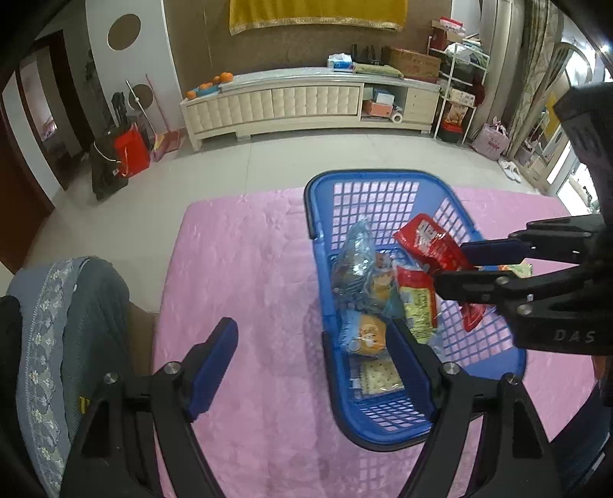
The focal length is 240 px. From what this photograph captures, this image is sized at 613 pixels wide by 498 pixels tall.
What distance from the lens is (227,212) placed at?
1.273ft

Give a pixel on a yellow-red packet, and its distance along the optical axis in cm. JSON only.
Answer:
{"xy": [416, 303], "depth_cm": 24.6}

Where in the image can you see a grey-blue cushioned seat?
(65,318)

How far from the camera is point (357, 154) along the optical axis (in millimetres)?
1196

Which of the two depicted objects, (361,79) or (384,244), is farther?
(361,79)

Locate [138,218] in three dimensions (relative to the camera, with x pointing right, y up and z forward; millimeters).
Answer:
(-909, 197, 1016)

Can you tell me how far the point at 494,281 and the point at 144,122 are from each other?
6.223 feet

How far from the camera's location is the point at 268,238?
35.4cm

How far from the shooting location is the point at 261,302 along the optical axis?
0.975 ft

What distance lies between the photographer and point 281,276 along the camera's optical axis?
0.32m

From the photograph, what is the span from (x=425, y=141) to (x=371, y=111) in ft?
1.38

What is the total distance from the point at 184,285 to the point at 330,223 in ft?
0.74

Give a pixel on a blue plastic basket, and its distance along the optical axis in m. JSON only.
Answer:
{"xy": [387, 180], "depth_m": 0.249}

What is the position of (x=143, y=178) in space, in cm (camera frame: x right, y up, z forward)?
(-107.9, 50.3, 121.9)

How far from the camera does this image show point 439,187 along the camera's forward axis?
0.24 meters

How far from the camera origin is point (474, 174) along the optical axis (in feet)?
3.73

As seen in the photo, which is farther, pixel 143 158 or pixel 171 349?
pixel 143 158

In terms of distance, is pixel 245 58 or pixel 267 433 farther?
pixel 245 58

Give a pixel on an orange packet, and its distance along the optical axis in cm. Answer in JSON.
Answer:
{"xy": [368, 333], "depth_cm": 23.3}

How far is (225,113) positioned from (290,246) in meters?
1.23

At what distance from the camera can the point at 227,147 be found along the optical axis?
4.299 ft

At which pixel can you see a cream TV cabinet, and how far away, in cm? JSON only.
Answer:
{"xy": [307, 100], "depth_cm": 114.6}

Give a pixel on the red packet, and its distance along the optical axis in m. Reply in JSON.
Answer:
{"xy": [425, 241], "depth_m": 0.176}
